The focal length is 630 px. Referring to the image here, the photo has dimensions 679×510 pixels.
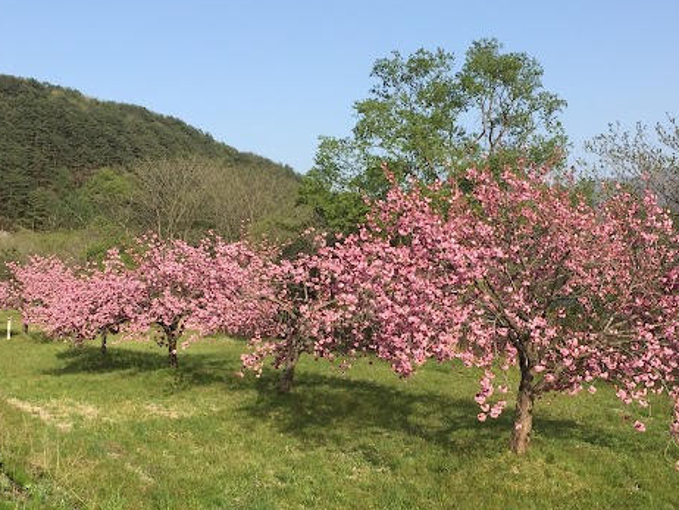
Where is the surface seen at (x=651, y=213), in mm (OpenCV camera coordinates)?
(7016, -923, 13727)

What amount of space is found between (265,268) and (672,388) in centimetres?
1301

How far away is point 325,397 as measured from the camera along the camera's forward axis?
866 inches

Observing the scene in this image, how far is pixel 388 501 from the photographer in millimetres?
11976

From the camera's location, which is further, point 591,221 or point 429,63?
point 429,63

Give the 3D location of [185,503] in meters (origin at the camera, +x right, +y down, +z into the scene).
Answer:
(-2.71, 4.41, 11.30)

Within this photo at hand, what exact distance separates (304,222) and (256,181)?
1136 inches

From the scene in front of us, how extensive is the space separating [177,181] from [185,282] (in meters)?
52.9

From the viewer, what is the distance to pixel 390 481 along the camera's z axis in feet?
43.6

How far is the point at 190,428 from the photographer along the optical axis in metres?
17.8

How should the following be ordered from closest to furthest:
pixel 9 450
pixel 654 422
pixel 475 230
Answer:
pixel 9 450 → pixel 475 230 → pixel 654 422

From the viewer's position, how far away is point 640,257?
13905 millimetres

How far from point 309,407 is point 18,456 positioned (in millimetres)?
10381

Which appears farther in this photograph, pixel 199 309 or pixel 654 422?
pixel 199 309

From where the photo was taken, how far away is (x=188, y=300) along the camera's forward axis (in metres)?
24.9

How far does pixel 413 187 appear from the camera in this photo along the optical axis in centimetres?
1558

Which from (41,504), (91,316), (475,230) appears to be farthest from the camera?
(91,316)

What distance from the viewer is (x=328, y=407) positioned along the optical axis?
67.5ft

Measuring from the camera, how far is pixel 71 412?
1969cm

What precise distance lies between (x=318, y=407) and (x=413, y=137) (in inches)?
1166

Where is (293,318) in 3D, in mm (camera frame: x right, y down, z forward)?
(-1466, 2056, 20524)

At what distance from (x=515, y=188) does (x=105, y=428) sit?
1257cm

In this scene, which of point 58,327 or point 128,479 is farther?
point 58,327
